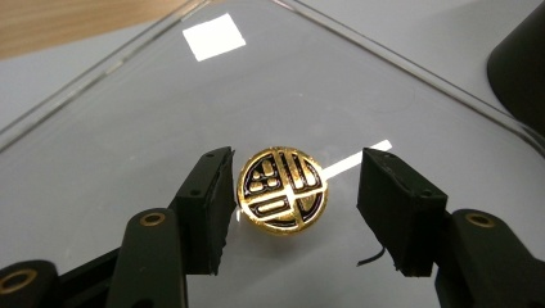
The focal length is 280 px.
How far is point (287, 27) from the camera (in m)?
0.190
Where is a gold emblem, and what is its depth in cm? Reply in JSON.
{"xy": [283, 191], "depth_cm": 10.2}
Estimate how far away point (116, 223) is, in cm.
12.8
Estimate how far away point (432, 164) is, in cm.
15.1
